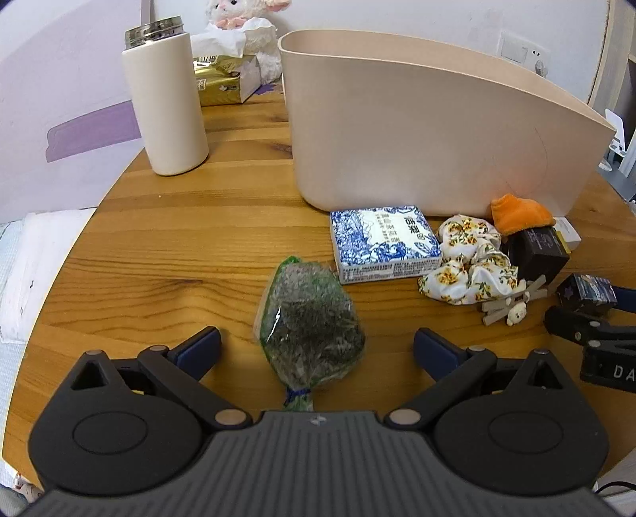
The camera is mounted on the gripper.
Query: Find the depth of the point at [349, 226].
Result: The camera is 6.8 in from the point at [349, 226].
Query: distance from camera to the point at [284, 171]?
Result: It's 9.8 in away.
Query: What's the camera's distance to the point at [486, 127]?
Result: About 5.4 in from the camera.
